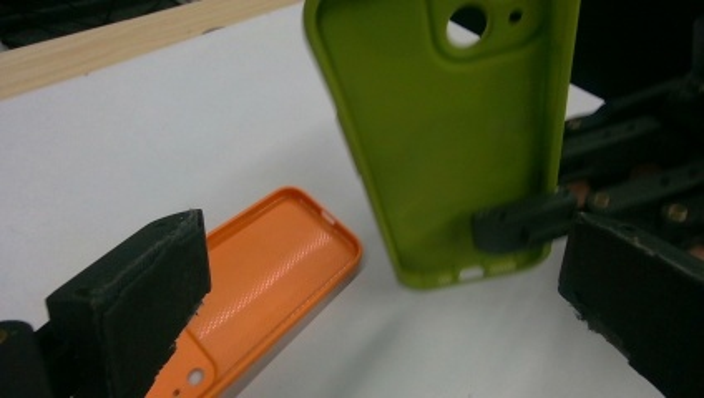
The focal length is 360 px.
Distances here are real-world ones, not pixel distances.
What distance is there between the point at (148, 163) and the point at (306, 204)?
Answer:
~4.5 inches
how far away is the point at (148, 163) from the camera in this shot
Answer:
~9.8 inches
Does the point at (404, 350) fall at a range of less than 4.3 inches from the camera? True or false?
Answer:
false
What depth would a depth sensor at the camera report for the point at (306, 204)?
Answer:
~9.7 inches
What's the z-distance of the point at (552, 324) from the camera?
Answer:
~9.1 inches
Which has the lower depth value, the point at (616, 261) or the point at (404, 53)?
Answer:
the point at (616, 261)
